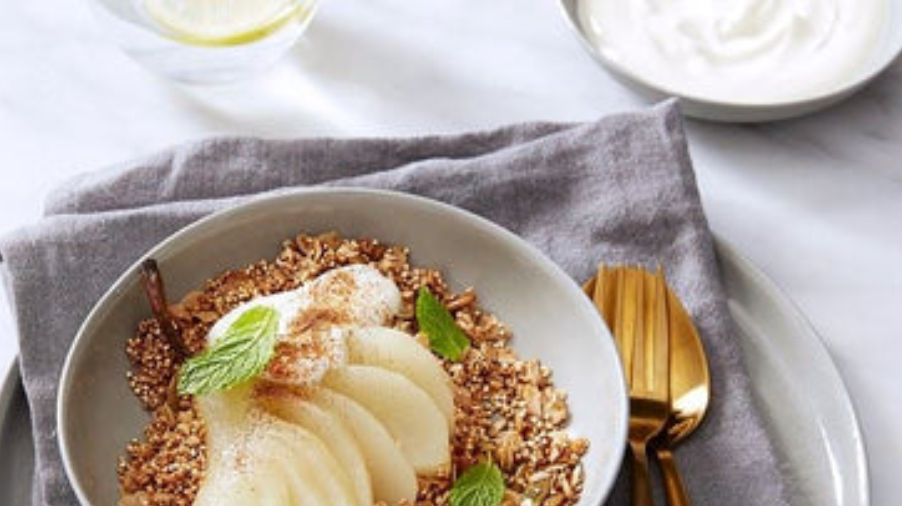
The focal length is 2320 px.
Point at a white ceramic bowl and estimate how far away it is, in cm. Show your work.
Location: (432, 245)
Edge pixels: (58, 410), (616, 355)
Apparent size = sqrt((616 - 58)^2 + (410 - 355)^2) = 561 px
Physical size: about 16.6 cm
Depth = focal length * physical size / apparent size = 2320 * 16.6 / 561 = 68.6 cm
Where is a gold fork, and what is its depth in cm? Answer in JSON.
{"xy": [644, 427], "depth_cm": 68.3}
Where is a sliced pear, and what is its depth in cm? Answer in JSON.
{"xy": [223, 497], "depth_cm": 64.2}
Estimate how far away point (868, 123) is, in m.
0.799
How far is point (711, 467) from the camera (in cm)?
67.9
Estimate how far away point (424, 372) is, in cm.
67.2
